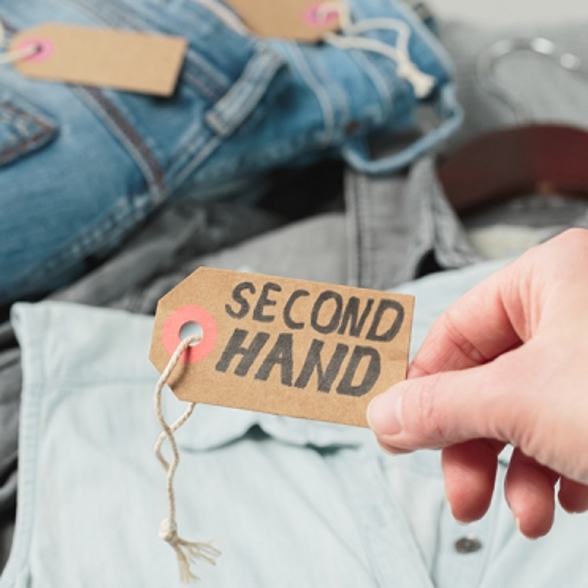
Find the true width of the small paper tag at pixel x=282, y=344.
~1.9 inches
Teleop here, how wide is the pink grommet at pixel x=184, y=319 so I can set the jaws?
~0.8 inches
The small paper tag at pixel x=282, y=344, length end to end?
~3.6 inches
